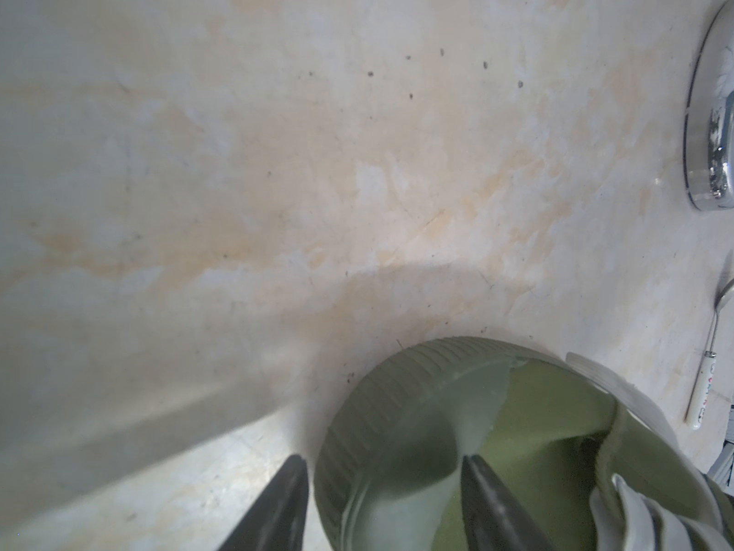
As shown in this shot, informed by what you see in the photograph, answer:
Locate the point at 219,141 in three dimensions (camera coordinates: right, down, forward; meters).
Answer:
(-0.040, -0.034, 0.087)

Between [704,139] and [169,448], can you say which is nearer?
[169,448]

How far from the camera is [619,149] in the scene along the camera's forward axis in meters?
0.187

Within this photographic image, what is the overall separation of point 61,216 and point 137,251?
1.6cm

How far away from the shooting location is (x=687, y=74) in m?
0.214

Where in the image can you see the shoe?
(401,430)

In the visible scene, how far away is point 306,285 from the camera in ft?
0.341

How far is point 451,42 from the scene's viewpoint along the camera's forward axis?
11.9 cm

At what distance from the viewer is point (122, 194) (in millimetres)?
79

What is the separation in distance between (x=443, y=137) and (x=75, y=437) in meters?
0.145

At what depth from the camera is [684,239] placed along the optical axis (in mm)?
257

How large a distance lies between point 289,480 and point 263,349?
37 millimetres

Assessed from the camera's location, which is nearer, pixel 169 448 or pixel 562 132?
pixel 169 448

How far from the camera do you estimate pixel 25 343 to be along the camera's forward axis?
7.4cm

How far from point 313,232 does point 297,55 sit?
4.8 cm

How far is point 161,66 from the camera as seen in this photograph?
7.9cm

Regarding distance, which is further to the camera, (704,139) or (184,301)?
(704,139)

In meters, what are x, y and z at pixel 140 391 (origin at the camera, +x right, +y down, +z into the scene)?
(-0.062, 0.030, 0.085)
